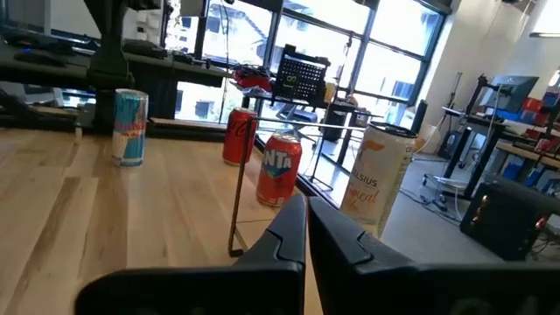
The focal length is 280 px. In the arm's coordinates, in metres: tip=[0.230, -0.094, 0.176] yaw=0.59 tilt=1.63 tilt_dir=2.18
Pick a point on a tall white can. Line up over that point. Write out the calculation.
Tall white can: pixel (383, 157)
Spot straight below the gripper: below the image
Error right in the image ≈ 0.097 m
Error up in the image ≈ 0.186 m
Image right, in the arm's axes = (cos(yaw), sin(yaw)) = (cos(0.59), sin(0.59)) = (0.831, 0.556)
Image up, in the arm's axes = (-sin(yaw), cos(yaw)) = (-0.556, 0.831)
Move = error right × image right + error up × image up = 0.097 × (0.831, 0.556) + 0.186 × (-0.556, 0.831) = (-0.023, 0.208) m
Goal = tip + move = (0.230, -0.094) + (-0.023, 0.208) = (0.207, 0.114) m
Distance to move = √((-0.023)² + 0.208²) = 0.209 m
Already lined up (within 0.02 m)? 0.209 ≥ 0.02, so no
